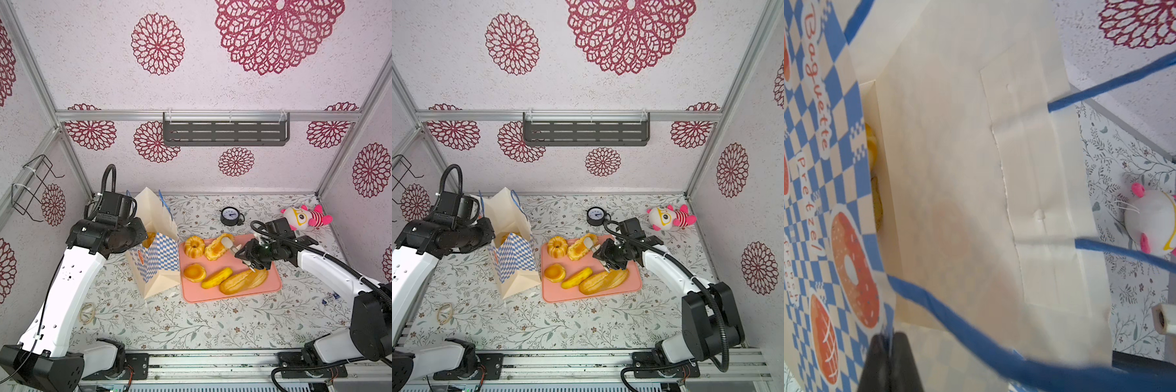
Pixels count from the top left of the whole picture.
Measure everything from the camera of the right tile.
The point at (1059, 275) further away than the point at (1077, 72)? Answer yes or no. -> No.
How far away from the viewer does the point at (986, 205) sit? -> ~20.5 cm.
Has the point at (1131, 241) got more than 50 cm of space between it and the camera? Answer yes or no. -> Yes.
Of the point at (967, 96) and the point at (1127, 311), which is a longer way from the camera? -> The point at (1127, 311).
